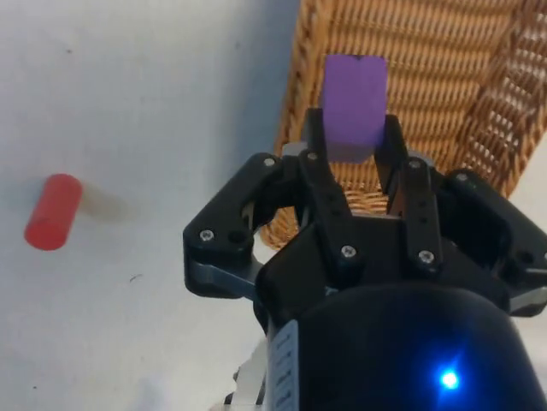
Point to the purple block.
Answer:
(354, 106)

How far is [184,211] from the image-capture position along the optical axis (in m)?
0.456

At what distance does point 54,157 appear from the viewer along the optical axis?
0.410 m

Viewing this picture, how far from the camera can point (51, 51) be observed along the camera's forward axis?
357 mm

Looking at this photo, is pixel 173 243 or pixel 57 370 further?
pixel 57 370

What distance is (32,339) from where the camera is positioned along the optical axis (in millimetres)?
544

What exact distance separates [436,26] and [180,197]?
23.9 cm

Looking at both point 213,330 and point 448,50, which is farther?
point 213,330

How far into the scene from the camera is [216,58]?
0.371m

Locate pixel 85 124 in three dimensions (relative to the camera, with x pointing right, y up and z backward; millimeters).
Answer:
(-143, 68, -394)

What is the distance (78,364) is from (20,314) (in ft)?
0.310

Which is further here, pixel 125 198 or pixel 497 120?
pixel 125 198

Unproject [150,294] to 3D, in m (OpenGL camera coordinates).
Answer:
(-0.123, -0.079, -0.518)

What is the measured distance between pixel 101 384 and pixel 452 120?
474 millimetres

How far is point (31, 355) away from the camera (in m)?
0.560

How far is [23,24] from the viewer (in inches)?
13.55

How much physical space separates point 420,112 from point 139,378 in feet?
1.405

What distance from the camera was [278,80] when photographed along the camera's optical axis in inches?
15.17
